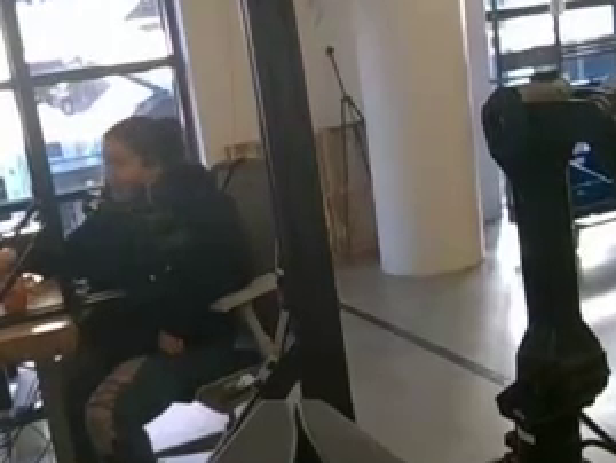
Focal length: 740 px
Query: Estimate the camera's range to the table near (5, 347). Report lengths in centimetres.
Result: 170.3 centimetres
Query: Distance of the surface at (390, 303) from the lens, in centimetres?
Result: 437.8 centimetres
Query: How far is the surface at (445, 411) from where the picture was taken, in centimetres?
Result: 291.7 centimetres
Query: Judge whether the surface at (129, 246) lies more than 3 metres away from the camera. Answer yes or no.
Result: no
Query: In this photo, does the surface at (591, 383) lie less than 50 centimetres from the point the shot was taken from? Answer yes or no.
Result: no
